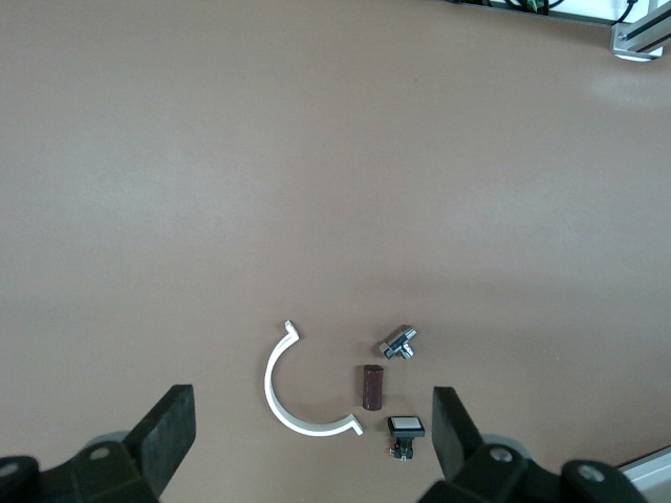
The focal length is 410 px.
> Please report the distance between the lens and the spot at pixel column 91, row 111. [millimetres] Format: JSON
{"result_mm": 557}
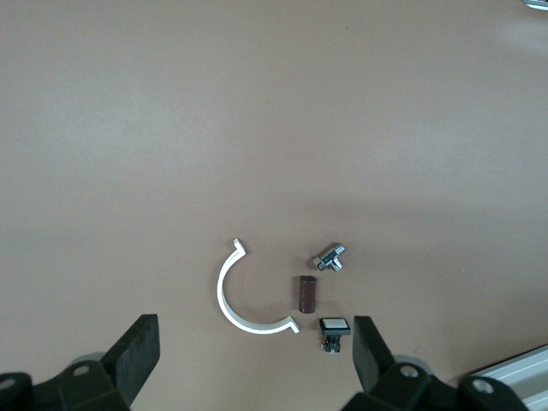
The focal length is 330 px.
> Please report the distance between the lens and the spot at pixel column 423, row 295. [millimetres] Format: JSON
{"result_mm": 627}
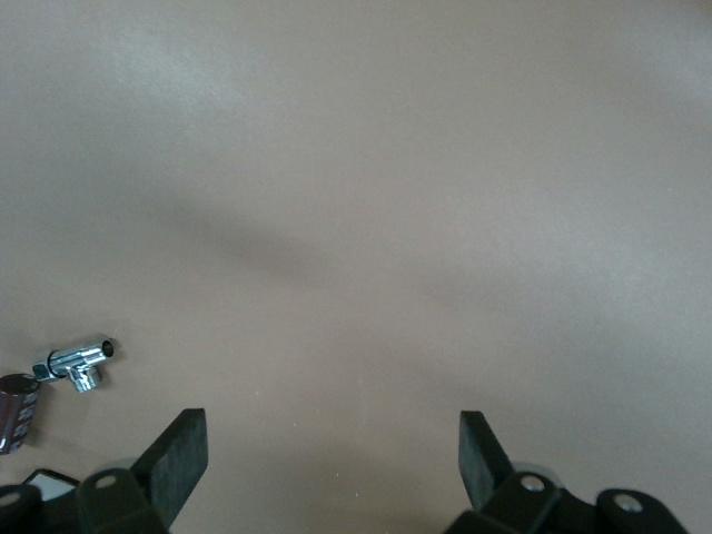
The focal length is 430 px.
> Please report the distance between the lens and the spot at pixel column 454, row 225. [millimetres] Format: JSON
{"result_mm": 333}
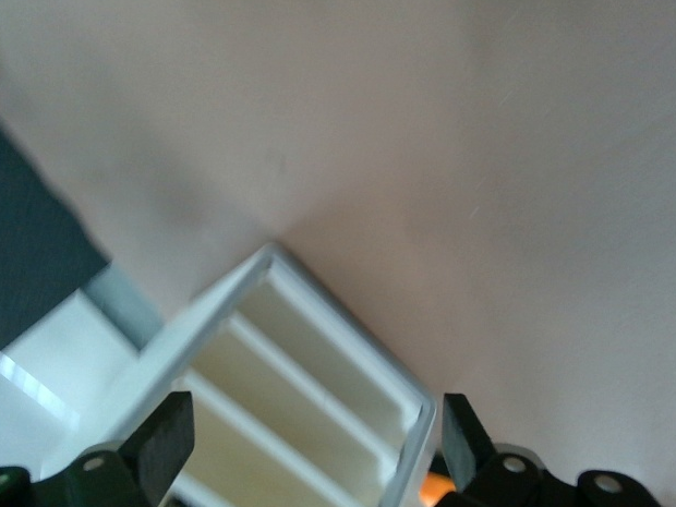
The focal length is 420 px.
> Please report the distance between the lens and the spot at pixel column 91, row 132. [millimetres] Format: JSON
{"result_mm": 496}
